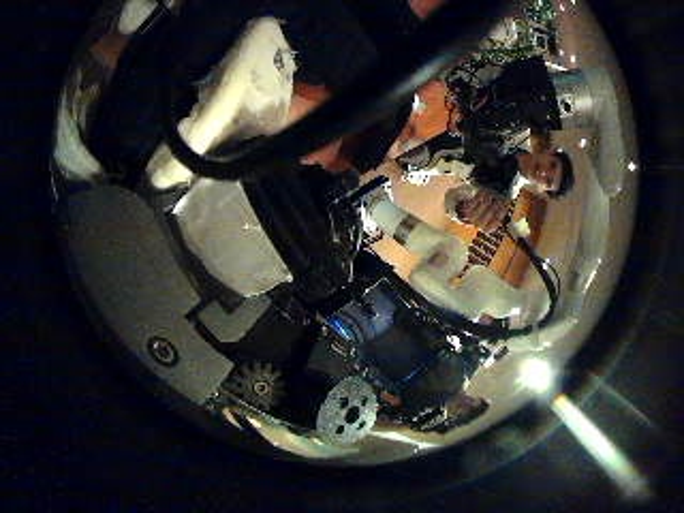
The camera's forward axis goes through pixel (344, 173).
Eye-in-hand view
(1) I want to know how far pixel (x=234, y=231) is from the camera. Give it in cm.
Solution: 25.4 cm.
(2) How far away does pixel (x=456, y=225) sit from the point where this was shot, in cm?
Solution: 410.2 cm.
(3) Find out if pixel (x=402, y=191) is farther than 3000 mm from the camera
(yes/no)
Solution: No.
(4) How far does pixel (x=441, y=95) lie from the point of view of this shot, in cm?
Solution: 45.4 cm.
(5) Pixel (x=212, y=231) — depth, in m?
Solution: 0.229 m.
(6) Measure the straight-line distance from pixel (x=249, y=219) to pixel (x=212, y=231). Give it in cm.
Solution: 7.5 cm.
